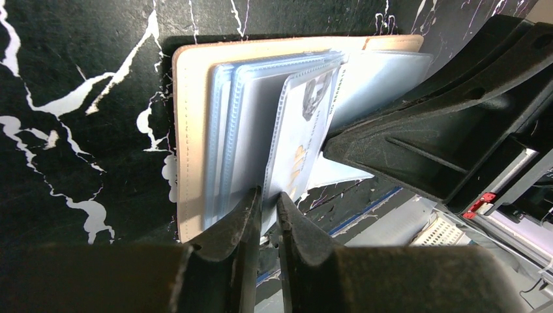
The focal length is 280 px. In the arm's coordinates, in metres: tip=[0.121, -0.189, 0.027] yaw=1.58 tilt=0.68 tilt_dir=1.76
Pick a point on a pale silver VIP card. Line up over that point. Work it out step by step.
Pale silver VIP card: at (302, 120)
Where the gripper would land: (266, 192)
Gap right in the picture ≈ 0.019 m
Gap up in the picture ≈ 0.039 m
Picture right, in the arm's axes = (cos(yaw), sin(yaw)) = (cos(1.58), sin(1.58)) = (-0.009, 1.000)
Picture up, in the arm's axes = (-sin(yaw), cos(yaw)) = (-1.000, -0.009)
Move = gap right × picture right + gap up × picture up = 0.019 × (-0.009, 1.000) + 0.039 × (-1.000, -0.009) = (-0.039, 0.019) m
New position = tip + move = (0.121, -0.189) + (-0.039, 0.019) = (0.082, -0.170) m
Length of the move = √((-0.039)² + 0.019²) = 0.043 m
Lined up to begin with (within 0.02 m)? 0.043 ≥ 0.02, so no
